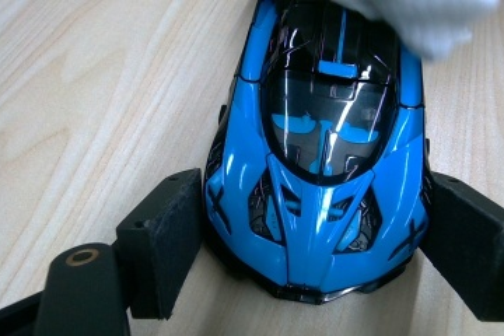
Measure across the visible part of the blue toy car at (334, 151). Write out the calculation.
True size ≈ 5.9 cm
Edges: (210, 151), (424, 151)
Size in the image = 424 − 210 = 214 px
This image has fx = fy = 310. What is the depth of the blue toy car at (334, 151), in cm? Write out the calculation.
Distance from the camera = focal length × true size / size in the image = 310 × 5.9 / 214 = 8.5 cm
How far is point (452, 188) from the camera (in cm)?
7.9
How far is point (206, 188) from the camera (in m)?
0.08
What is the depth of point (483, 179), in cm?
11.6
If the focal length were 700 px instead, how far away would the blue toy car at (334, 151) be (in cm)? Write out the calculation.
Distance from the camera = focal length × true size / size in the image = 700 × 5.9 / 214 = 19.3 cm
